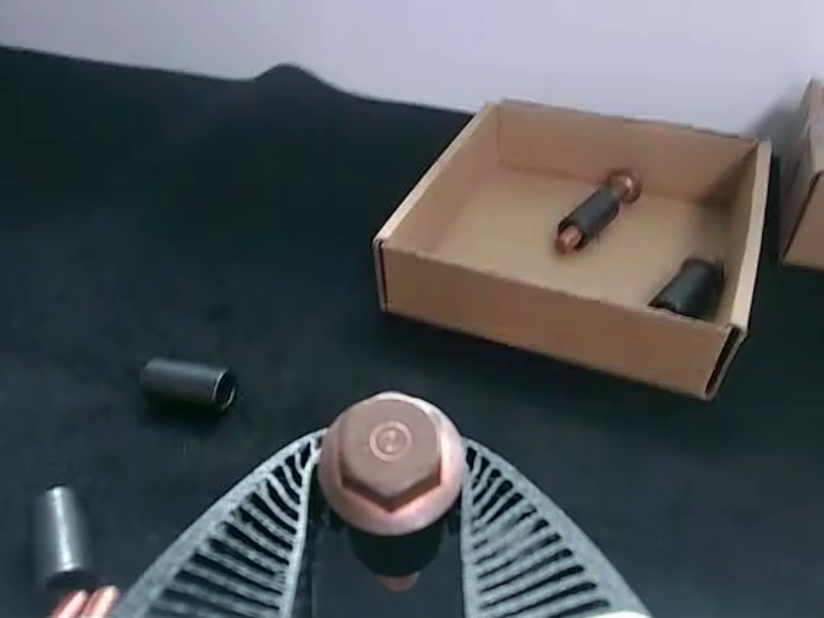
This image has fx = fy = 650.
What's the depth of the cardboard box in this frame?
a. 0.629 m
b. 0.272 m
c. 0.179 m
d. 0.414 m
b.
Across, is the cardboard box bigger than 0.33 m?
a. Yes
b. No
b.
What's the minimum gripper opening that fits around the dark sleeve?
0.017 m
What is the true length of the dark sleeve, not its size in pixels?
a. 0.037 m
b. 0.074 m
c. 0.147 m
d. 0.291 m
a.
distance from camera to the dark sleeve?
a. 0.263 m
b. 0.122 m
a.
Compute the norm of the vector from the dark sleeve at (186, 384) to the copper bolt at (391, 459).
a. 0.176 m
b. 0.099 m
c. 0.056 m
a.
